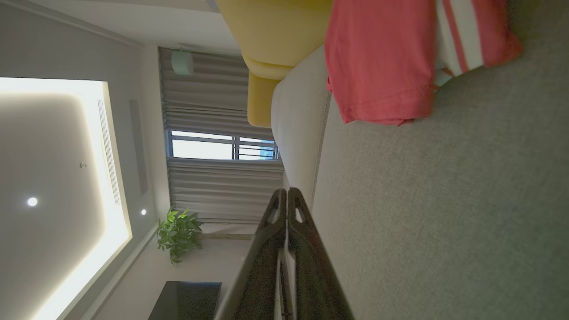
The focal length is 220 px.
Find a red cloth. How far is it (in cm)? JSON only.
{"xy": [380, 46], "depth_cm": 15.9}
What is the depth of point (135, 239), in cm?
342.7
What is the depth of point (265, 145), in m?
4.00
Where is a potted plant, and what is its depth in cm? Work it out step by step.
Location: (178, 231)
Edge pixels: (158, 246), (197, 220)
Apparent span = √((197 - 158)² + (246 - 220)²) = 47 px
Physical span ≈ 69.5 cm
Distance = focal length × physical span / apparent span = 220 × 69.5 / 47 = 325.3 cm
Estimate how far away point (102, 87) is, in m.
2.55
